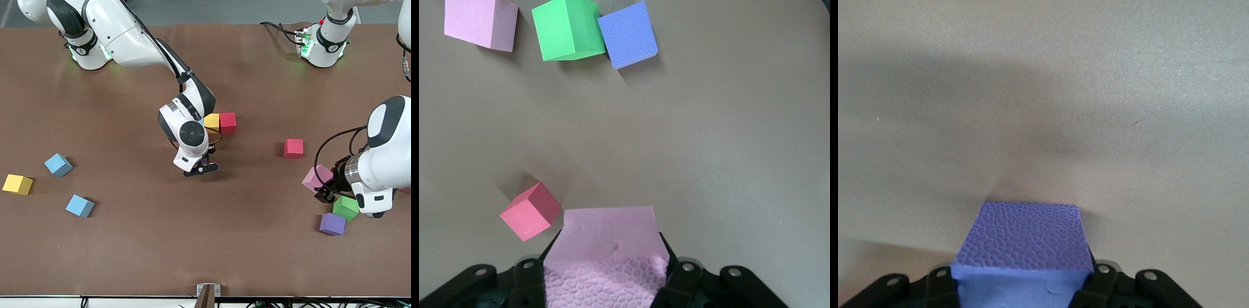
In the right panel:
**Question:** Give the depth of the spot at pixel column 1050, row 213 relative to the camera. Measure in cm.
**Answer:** 14.4 centimeters

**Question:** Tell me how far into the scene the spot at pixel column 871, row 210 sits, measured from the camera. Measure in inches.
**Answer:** 6.4 inches

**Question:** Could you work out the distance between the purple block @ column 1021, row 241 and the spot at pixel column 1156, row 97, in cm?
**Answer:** 10.4 centimeters

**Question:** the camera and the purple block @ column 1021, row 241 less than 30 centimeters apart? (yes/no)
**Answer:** yes

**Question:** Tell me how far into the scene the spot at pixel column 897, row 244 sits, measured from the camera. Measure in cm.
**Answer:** 17.0 centimeters

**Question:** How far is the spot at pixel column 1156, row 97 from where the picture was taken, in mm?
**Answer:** 135 millimeters

